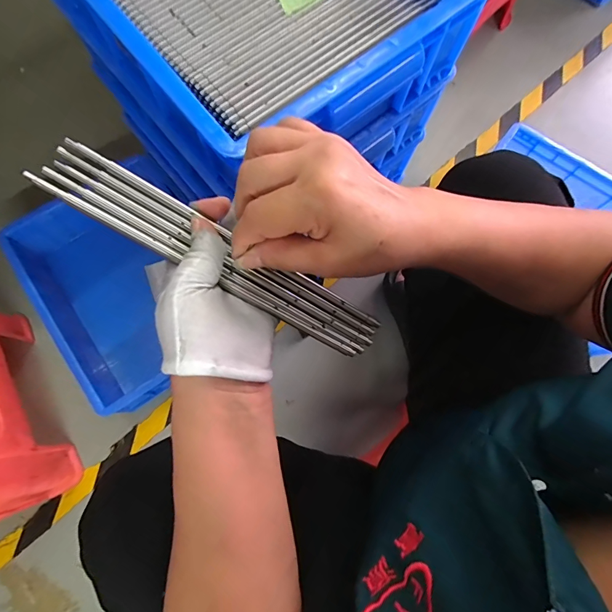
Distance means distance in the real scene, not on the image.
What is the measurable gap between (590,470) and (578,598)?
5.8cm

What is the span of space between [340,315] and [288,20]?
0.973 feet

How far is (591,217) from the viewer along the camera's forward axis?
0.968ft

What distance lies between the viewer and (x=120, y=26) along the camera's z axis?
305 mm

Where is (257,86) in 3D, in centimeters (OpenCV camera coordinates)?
(-4.4, -19.8, 34.3)

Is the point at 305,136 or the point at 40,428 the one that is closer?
the point at 305,136

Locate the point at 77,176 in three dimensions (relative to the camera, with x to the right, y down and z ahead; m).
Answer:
(-0.151, -0.086, 0.251)

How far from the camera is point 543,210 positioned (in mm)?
297

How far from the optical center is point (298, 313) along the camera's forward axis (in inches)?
11.29

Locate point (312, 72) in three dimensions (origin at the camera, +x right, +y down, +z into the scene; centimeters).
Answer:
(0.6, -21.6, 35.2)

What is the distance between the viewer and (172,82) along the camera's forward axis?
0.966ft

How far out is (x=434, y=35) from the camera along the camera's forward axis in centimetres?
34.1

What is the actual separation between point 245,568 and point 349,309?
0.19 meters

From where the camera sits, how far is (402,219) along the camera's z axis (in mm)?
224

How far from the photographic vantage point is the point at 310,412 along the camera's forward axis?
0.74 meters

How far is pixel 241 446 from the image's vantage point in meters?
0.24

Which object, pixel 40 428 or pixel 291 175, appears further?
pixel 40 428

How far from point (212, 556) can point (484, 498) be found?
160 millimetres

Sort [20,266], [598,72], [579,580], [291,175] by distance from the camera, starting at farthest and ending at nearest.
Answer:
[598,72], [20,266], [291,175], [579,580]

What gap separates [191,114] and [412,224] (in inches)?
7.44

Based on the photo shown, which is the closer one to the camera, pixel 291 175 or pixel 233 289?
pixel 291 175

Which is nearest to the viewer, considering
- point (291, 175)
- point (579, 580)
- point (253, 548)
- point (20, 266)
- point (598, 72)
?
point (579, 580)

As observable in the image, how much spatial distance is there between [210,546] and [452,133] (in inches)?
40.72
